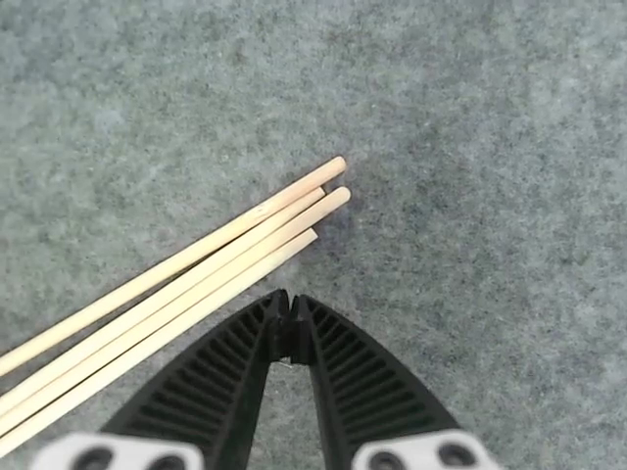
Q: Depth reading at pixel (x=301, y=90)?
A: 158 millimetres
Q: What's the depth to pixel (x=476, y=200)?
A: 157 millimetres
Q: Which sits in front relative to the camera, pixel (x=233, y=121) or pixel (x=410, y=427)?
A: pixel (x=410, y=427)
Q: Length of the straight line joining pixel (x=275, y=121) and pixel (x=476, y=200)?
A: 76 millimetres
